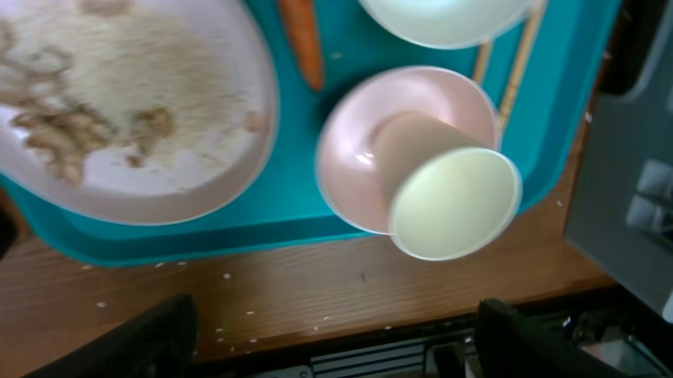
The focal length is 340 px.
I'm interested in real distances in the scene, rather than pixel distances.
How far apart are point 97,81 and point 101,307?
22.4 centimetres

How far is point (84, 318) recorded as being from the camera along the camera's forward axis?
319 millimetres

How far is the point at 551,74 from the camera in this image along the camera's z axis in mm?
250

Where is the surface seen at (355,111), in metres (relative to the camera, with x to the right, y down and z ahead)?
(0.012, -0.054, 0.234)

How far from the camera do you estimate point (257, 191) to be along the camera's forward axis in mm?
272

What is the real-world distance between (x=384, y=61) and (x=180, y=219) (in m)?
0.186

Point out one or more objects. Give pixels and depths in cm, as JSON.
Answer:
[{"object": "white cup", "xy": [453, 202], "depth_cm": 19.2}, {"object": "pink bowl", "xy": [352, 158], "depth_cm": 25.2}, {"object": "orange carrot", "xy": [303, 42], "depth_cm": 20.2}, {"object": "white plate", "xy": [166, 197], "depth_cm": 25.7}]

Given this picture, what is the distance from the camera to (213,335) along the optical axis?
355 mm

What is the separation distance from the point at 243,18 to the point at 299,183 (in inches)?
4.86

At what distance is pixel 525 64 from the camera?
240 millimetres

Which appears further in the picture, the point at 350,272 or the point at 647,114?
the point at 350,272

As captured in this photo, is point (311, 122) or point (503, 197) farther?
point (311, 122)

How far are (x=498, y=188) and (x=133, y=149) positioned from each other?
235 millimetres

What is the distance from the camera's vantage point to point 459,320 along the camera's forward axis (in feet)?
1.274

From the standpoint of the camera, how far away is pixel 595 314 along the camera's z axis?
38.4 centimetres

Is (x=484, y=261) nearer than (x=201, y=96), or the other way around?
(x=201, y=96)

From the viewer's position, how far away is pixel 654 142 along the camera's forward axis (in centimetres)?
23.2

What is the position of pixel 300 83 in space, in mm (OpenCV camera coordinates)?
(-26, -72, 232)
